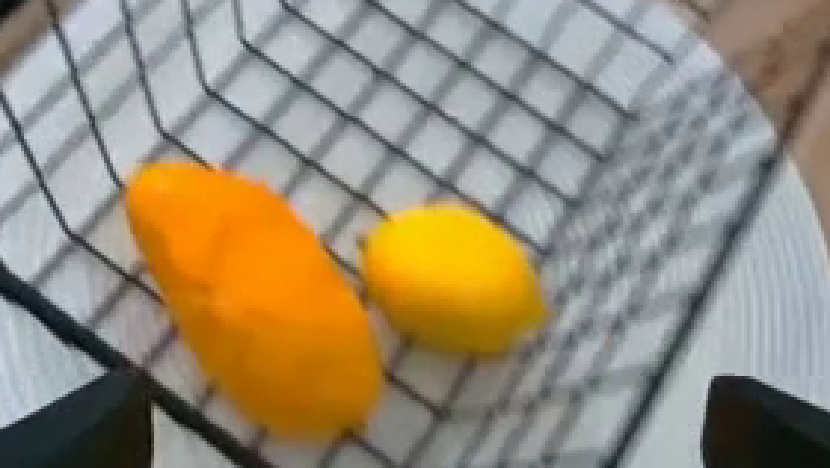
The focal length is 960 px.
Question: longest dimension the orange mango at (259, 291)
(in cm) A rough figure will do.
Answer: 12cm

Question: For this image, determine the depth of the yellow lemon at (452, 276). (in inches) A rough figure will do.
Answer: 13in

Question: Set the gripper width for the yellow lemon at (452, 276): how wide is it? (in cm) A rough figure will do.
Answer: 5cm

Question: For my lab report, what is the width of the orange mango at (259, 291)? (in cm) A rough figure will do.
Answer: 6cm

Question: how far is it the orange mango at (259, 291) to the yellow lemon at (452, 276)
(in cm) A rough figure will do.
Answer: 7cm

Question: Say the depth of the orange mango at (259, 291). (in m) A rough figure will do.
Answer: 0.32m

